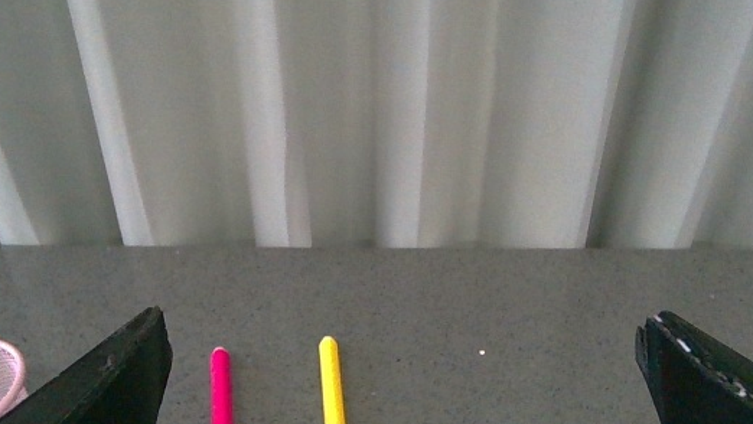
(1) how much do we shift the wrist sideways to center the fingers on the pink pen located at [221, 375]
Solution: left 0.113 meters
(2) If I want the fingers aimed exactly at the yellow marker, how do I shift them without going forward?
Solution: left 0.020 meters / down 0.291 meters
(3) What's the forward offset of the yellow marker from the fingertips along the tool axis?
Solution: 0.229 meters
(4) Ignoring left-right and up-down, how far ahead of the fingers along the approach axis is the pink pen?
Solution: 0.258 meters
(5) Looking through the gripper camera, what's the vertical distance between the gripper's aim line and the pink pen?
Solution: down 0.291 meters
